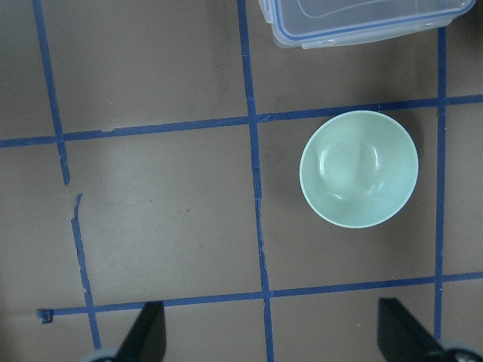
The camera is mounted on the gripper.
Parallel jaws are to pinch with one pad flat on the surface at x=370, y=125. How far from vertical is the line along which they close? About 63 deg
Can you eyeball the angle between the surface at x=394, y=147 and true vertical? About 26 deg
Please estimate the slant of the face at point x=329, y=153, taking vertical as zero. About 86 deg
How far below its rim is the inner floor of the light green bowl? About 0.051 m
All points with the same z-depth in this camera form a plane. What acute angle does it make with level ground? About 11 deg
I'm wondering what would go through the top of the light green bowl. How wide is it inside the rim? About 0.128 m
